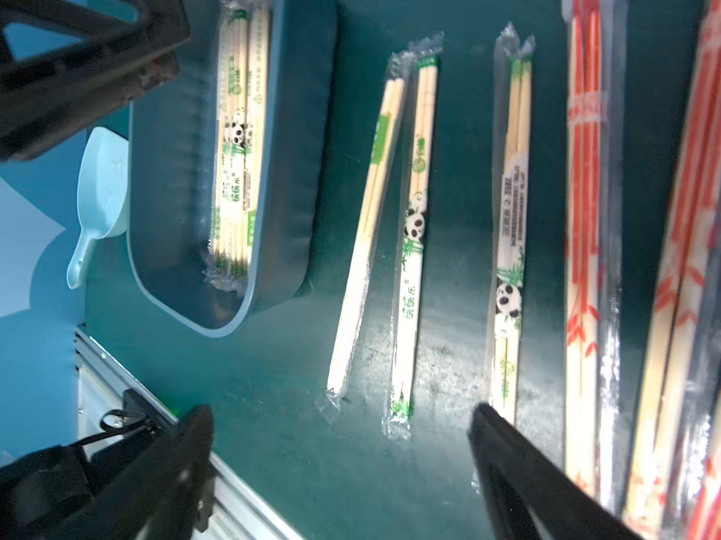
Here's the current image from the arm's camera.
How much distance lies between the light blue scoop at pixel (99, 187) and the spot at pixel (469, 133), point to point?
approx. 19.6 inches
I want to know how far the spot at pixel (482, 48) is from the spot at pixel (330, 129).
approx. 4.0 inches
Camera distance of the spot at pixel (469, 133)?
approx. 6.6 inches
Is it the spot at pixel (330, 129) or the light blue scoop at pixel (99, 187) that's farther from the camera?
the light blue scoop at pixel (99, 187)
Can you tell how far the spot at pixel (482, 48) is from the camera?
approx. 6.4 inches
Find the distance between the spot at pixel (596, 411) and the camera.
approx. 6.0 inches
